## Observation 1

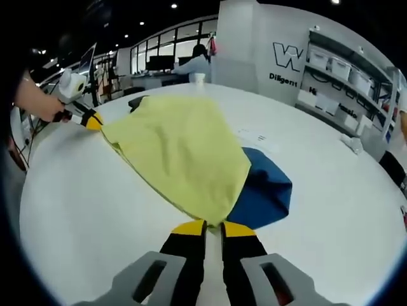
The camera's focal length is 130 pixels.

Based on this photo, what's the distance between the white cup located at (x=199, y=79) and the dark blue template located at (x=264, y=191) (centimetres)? That's roughly 84.1 cm.
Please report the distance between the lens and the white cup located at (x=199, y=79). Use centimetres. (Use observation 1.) 76.5 cm, roughly.
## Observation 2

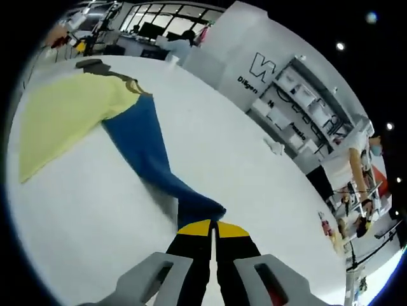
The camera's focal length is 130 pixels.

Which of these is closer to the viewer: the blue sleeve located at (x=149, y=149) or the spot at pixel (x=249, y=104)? The blue sleeve located at (x=149, y=149).
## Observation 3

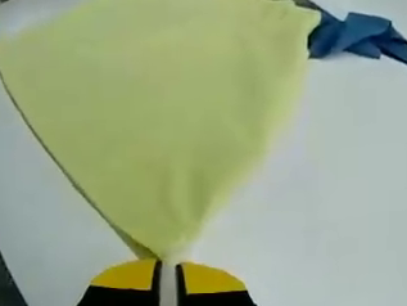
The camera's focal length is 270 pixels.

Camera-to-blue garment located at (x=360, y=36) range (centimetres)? I'd say 26.9 cm.
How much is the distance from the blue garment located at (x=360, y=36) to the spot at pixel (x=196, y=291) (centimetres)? Looks like 32.4 cm.
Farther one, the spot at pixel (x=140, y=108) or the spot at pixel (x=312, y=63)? The spot at pixel (x=312, y=63) is farther.
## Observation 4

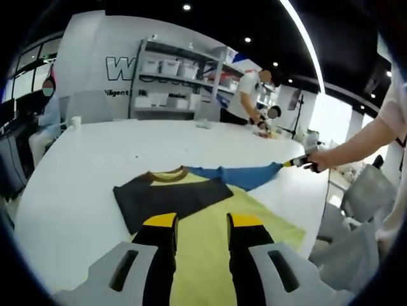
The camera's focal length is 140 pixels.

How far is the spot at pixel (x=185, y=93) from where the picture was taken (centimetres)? The camera is 280.3 cm from the spot at pixel (x=185, y=93).
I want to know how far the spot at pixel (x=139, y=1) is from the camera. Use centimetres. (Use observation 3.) Roughly 34.3 cm.
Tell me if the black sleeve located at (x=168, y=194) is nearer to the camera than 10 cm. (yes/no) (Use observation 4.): no
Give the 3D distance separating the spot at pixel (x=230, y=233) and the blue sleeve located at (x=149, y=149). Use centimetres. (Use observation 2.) Around 20.8 cm.
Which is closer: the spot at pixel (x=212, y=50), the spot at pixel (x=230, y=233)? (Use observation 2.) The spot at pixel (x=230, y=233) is closer.
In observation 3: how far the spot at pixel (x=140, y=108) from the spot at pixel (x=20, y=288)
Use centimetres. It's about 15.1 cm.
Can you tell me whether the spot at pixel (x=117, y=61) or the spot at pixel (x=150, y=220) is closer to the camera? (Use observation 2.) The spot at pixel (x=150, y=220) sits closer.
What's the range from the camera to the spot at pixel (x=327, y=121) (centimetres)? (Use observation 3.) Approximately 19.8 cm.
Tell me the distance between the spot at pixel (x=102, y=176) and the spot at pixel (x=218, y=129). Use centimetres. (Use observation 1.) About 19.7 cm apart.
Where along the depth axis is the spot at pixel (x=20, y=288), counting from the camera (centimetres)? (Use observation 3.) I'd say 11.1 cm.
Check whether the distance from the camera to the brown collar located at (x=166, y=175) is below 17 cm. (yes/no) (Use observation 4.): no
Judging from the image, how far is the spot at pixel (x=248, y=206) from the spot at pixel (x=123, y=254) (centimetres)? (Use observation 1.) Looks like 14.4 cm.
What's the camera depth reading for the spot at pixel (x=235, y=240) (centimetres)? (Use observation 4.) Estimated at 6.8 cm.
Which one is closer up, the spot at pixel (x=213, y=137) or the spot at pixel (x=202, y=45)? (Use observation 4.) That would be the spot at pixel (x=213, y=137).
